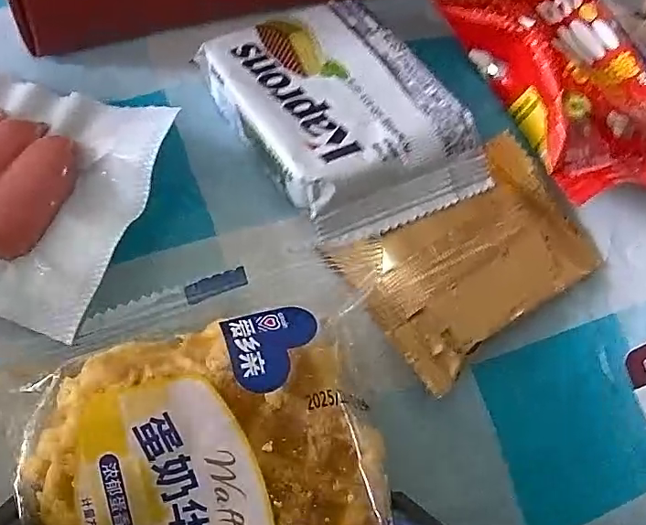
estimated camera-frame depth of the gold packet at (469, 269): 7.1 in
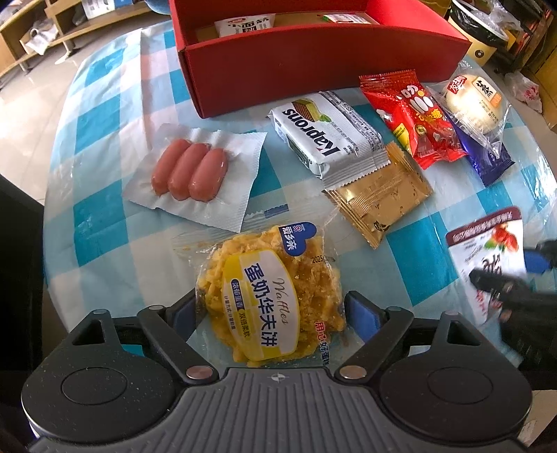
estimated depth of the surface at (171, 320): 3.9 in
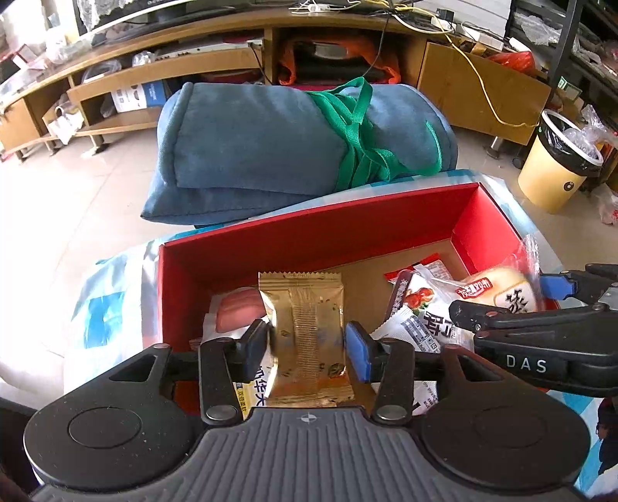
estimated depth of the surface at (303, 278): 6.2 in
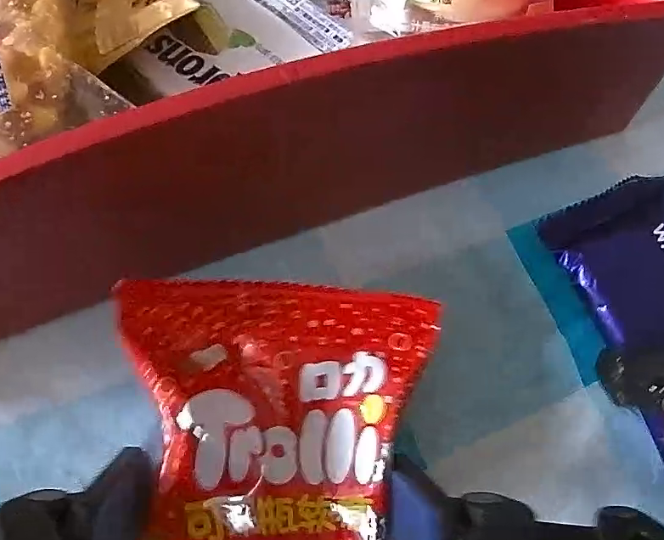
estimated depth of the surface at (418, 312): 5.7 in
